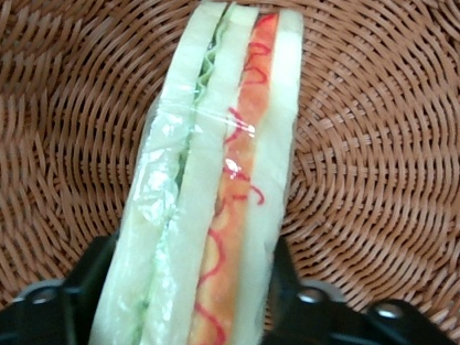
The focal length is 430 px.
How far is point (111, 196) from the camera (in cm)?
22.3
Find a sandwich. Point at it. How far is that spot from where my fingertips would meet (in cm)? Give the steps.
Where the fingertips would meet: at (193, 256), depth ~ 16.3 cm
Sandwich: at (211, 214), depth ~ 12.9 cm
Forward = object depth - fingertip depth = 12.9 - 16.3 = -3.4 cm
Right of the fingertips ~ 0.8 cm
Down from the fingertips ~ -2.4 cm
Total distance = sqrt(forward**2 + right**2 + down**2) = sqrt((-3.4)**2 + 0.8**2 + (-2.4)**2) = 4.2 cm
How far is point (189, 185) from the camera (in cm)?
13.1
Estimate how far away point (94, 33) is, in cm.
20.6
